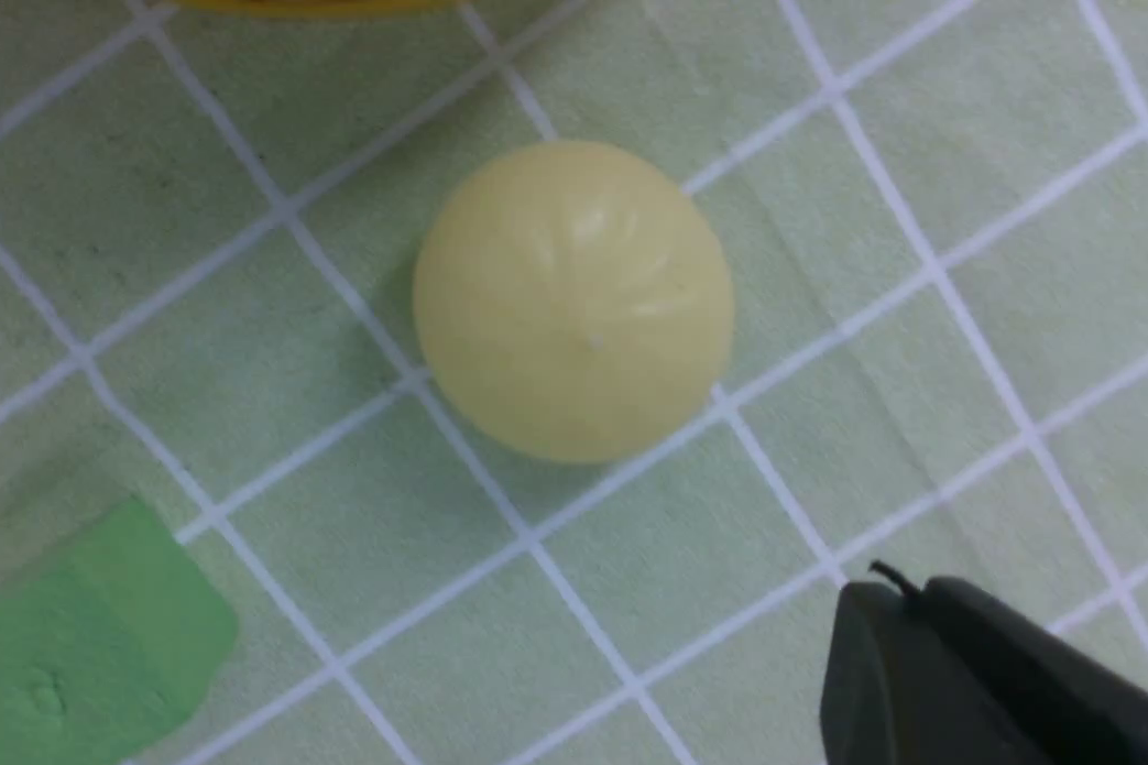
Based on the photo, is the yellow bun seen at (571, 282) narrow enough to grip with fingers that open to 2.2cm? Answer yes or no.
=> no
Right or left? Which way must the green cube seen at (67, 673) be moved for it to appear horizontally centred in the photo?
=> right
For the green cube seen at (67, 673) to end up at the yellow bun, does it shift right or left?
=> right
In image coordinates, must the yellow bun move up or down to reach the green cube seen at (67, 673)?
=> down
